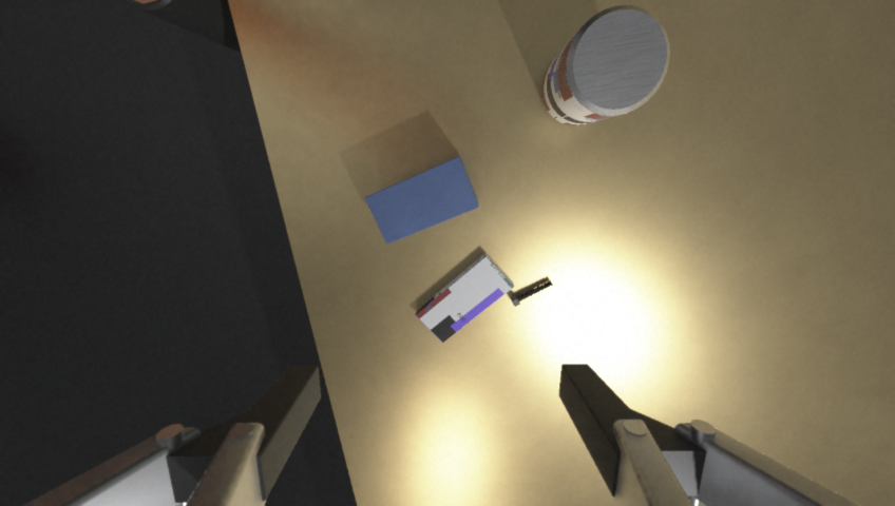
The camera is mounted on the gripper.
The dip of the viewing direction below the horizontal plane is 73°.
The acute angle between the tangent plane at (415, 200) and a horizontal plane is 0°.
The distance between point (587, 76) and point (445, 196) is 156mm.
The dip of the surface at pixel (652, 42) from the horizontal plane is 0°.
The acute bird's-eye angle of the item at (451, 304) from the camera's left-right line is 43°.
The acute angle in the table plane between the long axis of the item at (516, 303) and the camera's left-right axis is 30°.
